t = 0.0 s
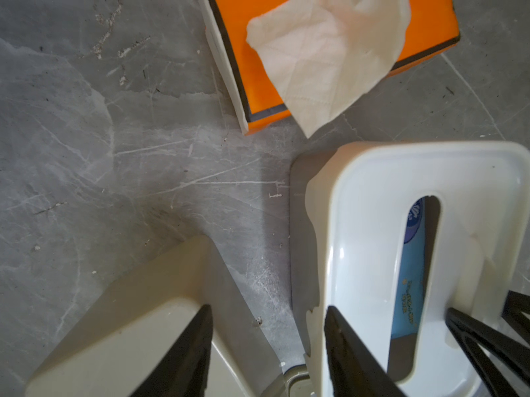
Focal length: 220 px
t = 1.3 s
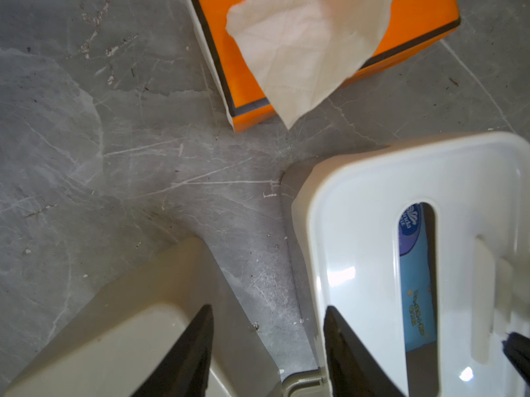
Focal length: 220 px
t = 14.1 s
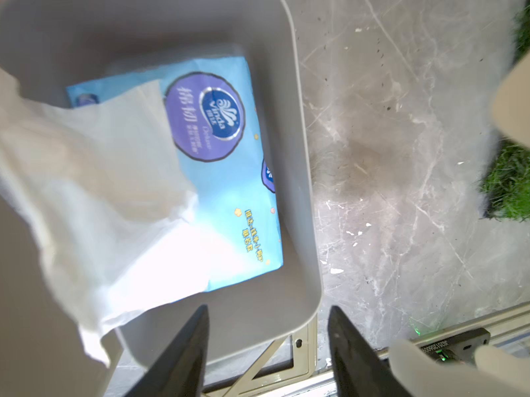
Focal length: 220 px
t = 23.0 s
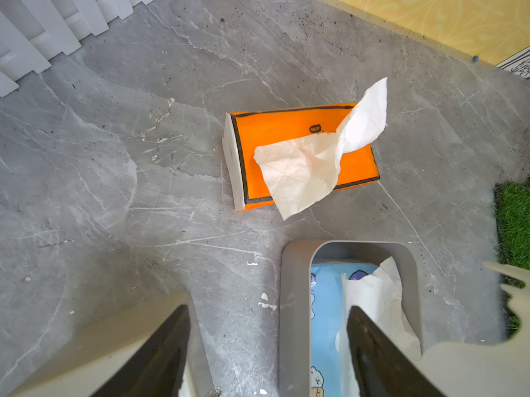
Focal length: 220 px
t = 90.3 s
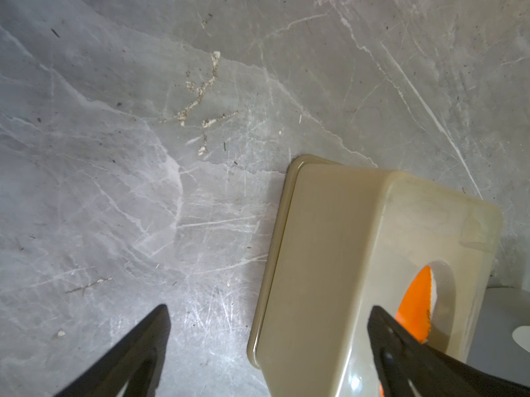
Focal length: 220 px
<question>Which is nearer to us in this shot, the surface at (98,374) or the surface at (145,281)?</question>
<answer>the surface at (98,374)</answer>
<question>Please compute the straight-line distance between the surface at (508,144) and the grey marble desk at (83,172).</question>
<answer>Straight line: 479 millimeters.</answer>
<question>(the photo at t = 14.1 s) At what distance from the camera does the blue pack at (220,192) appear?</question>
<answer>Around 134 millimeters.</answer>
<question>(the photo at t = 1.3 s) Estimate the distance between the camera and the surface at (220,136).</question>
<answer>Somewhere near 200 millimeters.</answer>
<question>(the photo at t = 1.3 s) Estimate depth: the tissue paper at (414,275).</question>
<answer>It's 168 millimeters away.</answer>
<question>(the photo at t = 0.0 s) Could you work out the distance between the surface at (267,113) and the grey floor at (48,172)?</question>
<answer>Estimated: 198 millimeters.</answer>
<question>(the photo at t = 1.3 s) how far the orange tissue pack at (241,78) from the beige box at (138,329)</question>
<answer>About 141 millimeters.</answer>
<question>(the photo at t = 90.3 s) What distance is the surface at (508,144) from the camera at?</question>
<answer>Roughly 296 millimeters.</answer>
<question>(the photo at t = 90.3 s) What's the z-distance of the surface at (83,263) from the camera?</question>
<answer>Its depth is about 159 millimeters.</answer>
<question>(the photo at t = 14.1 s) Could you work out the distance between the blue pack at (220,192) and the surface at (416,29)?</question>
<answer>I'd say 229 millimeters.</answer>
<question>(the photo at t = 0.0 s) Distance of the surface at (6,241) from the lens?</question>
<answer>About 194 millimeters from the camera.</answer>
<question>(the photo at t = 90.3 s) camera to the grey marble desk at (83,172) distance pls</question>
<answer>Its depth is about 153 millimeters.</answer>
